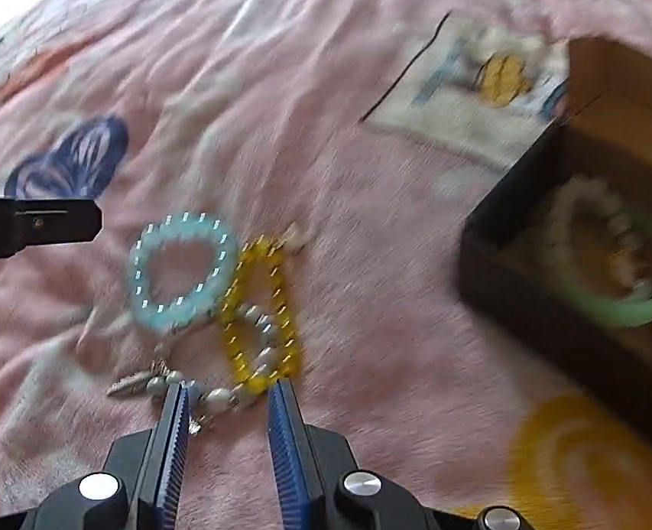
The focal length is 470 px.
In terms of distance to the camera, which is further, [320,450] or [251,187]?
[251,187]

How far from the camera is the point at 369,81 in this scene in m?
0.288

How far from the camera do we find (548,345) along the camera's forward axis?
0.160 metres

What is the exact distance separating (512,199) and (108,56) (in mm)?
420

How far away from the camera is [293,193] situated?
24.2 cm

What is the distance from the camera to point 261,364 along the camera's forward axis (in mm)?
197

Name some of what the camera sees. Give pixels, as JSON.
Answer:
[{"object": "yellow bead bracelet", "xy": [261, 324]}]

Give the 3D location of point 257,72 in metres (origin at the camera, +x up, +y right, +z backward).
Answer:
(0.141, -0.045, -0.321)

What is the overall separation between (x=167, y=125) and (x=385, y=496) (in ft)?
0.987

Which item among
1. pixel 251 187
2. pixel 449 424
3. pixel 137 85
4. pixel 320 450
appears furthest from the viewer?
pixel 137 85

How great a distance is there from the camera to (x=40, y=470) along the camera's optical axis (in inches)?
6.71

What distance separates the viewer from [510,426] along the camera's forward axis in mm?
154

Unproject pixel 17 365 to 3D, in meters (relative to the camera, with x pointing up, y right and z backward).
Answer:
(-0.055, -0.163, -0.209)

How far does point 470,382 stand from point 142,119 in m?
0.291

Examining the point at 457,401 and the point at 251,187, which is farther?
the point at 251,187

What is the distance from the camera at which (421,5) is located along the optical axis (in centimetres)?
35.7

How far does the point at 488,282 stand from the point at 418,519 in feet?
0.372

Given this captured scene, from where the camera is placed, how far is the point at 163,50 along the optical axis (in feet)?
1.291
